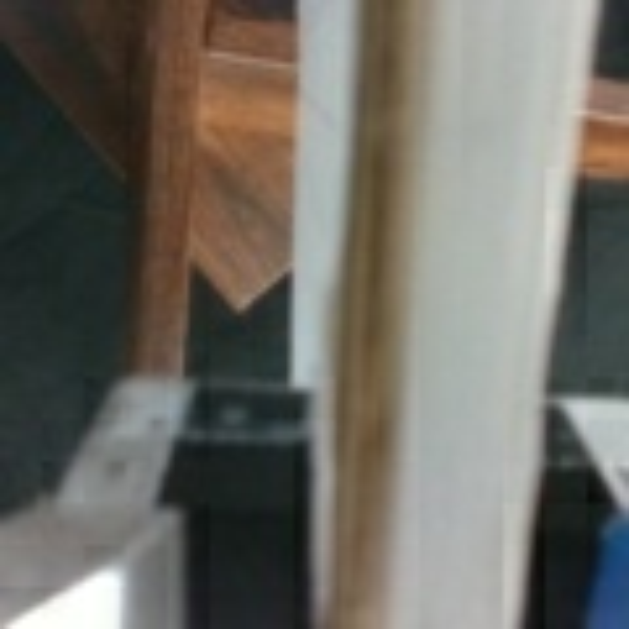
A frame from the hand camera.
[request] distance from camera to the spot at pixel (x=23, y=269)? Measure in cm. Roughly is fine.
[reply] roughly 65cm
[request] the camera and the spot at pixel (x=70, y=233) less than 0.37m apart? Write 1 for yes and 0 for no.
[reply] 0
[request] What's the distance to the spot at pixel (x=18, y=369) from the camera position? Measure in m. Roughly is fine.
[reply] roughly 0.68m
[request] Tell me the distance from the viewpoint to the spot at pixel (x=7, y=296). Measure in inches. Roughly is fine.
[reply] roughly 26in
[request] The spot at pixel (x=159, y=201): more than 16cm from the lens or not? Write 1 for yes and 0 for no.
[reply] 1
